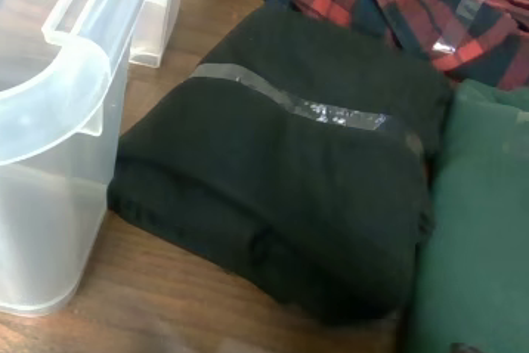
Prompt: How broad is the dark garment @ 284,192? Tell me briefly.
Response: The dark garment @ 284,192: about 0.130m.

